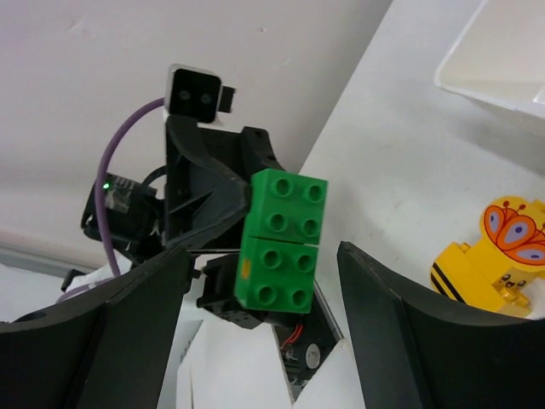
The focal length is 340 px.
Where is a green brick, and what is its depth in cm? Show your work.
Position in the image: (275, 276)
Opposite edges: (238, 271), (313, 282)
Span in pixels = √((313 − 238)² + (282 − 271)²) = 76 px
True span ≈ 3.7 cm
Distance from the camera = focal length × true span / span in pixels = 340 × 3.7 / 76 = 16.6 cm
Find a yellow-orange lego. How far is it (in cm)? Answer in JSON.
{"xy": [485, 274], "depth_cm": 23.9}
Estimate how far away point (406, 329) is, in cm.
7.2
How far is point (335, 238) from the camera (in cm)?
47.7
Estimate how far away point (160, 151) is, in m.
0.650
